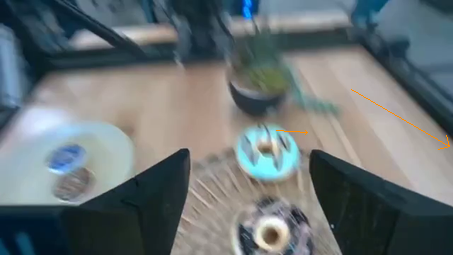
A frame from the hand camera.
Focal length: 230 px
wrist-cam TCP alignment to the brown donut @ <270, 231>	3.6 cm right / 12.2 cm down
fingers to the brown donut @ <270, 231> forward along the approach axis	8.3 cm
